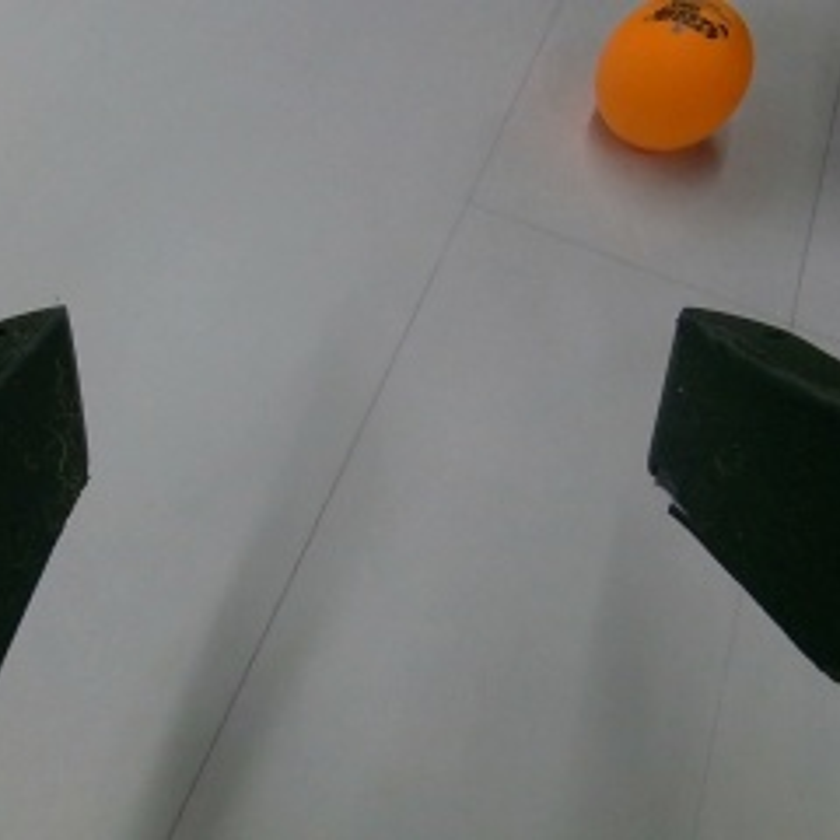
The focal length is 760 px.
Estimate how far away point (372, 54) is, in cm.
24.0
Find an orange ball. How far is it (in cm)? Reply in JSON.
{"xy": [673, 71], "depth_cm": 19.5}
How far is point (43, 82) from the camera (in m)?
0.23
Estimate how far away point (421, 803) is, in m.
0.14
